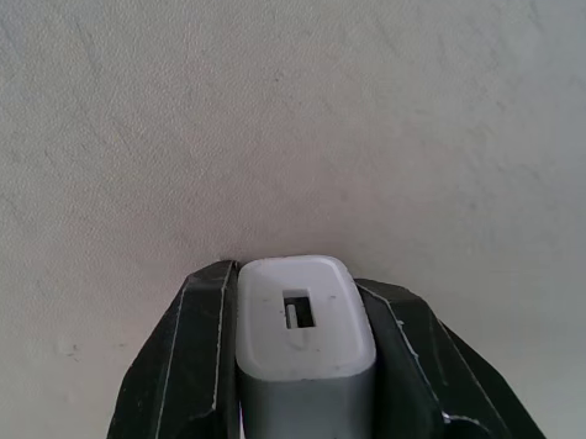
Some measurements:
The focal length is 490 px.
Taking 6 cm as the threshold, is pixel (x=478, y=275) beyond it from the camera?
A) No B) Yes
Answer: B
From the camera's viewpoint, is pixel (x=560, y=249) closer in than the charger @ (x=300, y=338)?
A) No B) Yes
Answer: A
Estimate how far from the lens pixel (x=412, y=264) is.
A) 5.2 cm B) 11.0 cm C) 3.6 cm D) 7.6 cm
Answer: B
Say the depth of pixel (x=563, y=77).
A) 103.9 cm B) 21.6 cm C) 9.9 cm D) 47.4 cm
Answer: C
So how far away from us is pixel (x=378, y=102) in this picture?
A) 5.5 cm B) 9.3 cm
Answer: B
